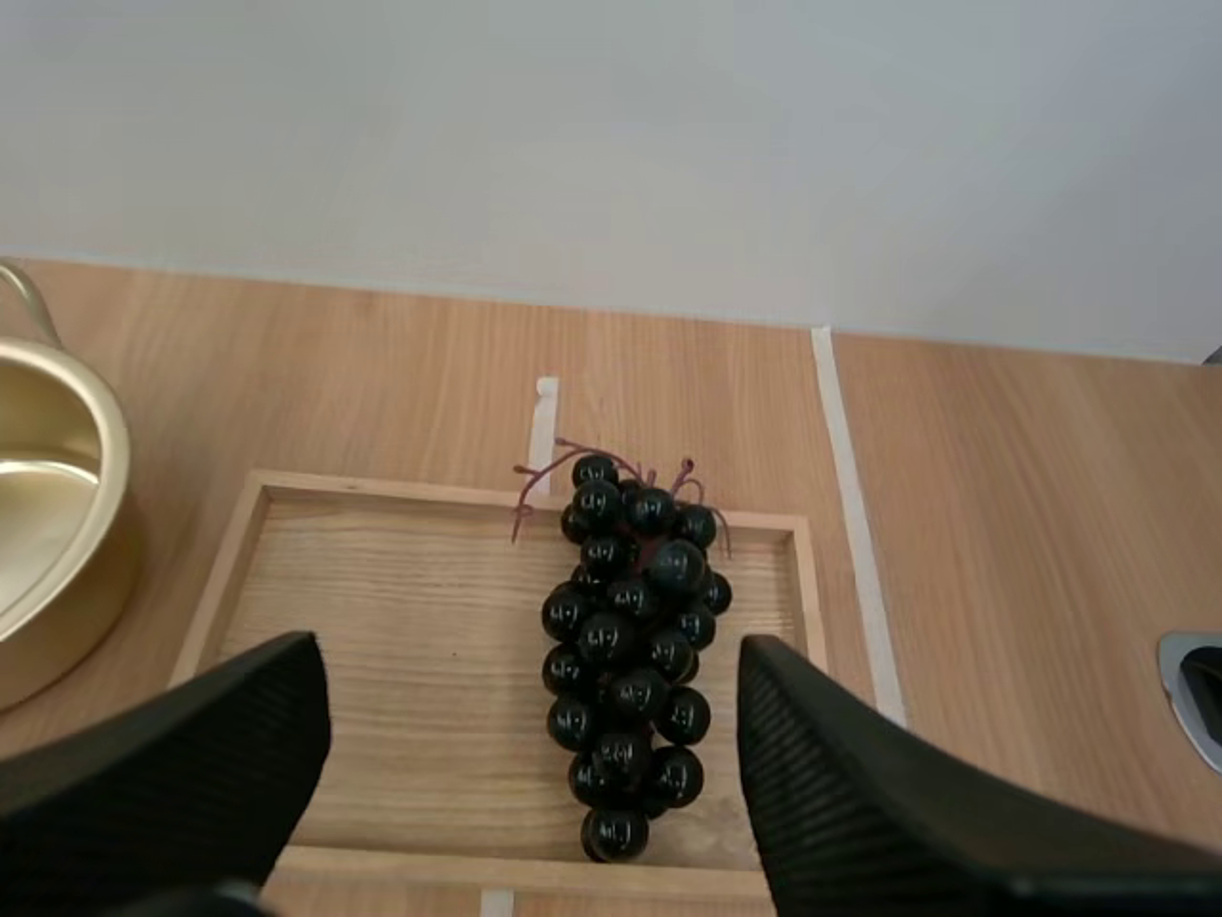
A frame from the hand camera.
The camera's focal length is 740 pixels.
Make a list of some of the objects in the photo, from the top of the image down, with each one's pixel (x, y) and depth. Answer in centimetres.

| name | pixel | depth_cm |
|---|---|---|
| gold metal pot | [69, 541] | 32.5 |
| black grape bunch | [631, 627] | 27.1 |
| wooden tray | [442, 767] | 28.7 |

